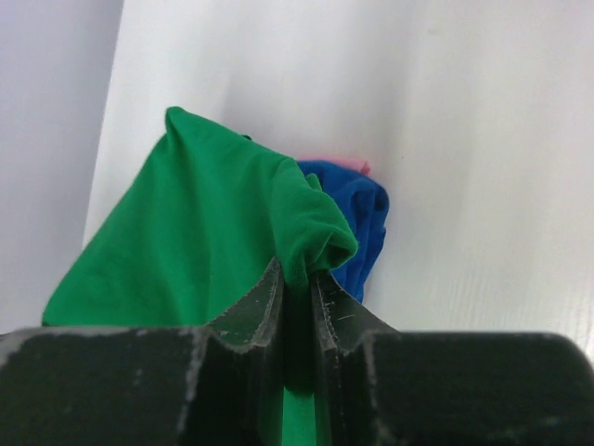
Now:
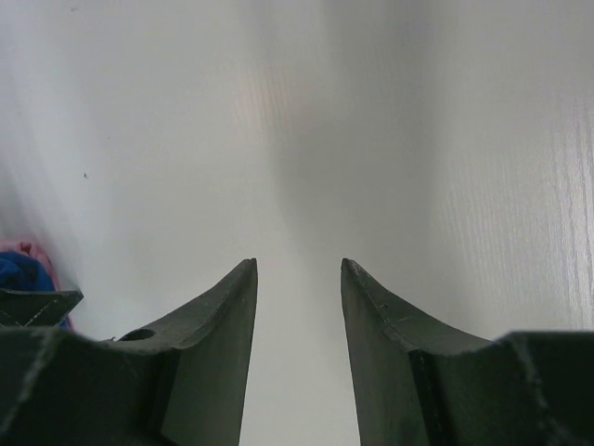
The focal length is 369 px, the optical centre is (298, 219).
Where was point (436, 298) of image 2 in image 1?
out of view
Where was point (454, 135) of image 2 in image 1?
out of view
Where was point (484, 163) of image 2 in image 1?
out of view
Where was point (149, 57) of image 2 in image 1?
[507, 104]
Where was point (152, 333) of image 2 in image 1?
on the gripper
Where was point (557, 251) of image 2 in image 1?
out of view
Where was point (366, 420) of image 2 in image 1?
on the gripper
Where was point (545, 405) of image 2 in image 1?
on the gripper
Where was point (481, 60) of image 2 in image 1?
out of view
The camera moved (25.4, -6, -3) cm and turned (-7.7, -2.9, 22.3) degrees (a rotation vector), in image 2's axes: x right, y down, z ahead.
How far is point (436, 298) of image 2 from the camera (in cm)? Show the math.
Match in image 1: out of view, so can't triangulate
Depth by eye ≈ 23.9 cm
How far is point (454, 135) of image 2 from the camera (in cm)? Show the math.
Match in image 1: out of view, so can't triangulate
Depth by eye ≈ 21.2 cm
